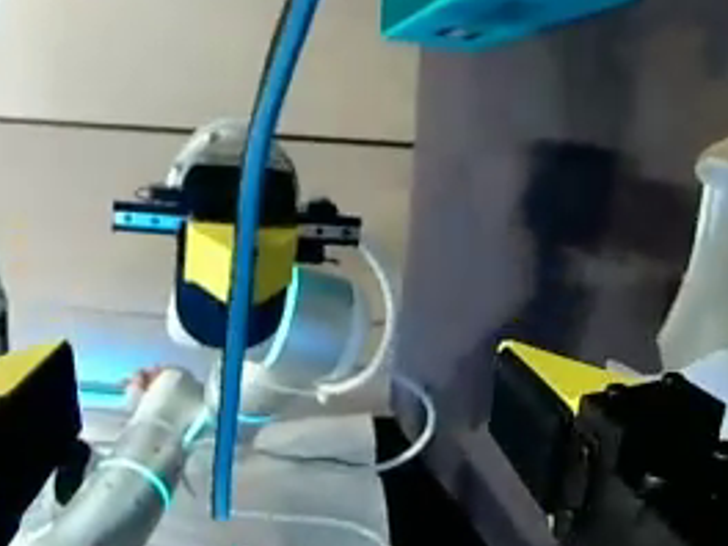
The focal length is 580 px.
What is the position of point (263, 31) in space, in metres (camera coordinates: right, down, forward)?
(-0.308, -0.748, 1.679)

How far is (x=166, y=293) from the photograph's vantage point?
77.76 inches

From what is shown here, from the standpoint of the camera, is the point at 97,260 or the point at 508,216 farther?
the point at 97,260

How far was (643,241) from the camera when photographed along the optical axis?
46.5 centimetres

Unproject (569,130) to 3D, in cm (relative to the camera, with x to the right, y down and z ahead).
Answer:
(21.6, -13.7, 56.6)

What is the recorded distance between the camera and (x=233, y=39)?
165.1cm

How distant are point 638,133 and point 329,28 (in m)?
1.476

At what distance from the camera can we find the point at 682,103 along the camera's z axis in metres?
0.406

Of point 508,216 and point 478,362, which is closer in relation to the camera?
point 508,216

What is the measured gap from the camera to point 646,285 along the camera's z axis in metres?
0.463

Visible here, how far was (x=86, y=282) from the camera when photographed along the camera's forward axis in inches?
74.24

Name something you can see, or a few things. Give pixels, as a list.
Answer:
- insole (246,221)

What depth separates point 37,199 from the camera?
1631 millimetres

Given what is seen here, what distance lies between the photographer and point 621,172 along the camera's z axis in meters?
0.490

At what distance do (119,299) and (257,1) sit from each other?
1149 mm

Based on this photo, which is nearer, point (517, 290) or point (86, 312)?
point (517, 290)

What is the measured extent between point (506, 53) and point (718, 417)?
682mm

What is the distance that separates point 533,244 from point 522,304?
2.86 inches
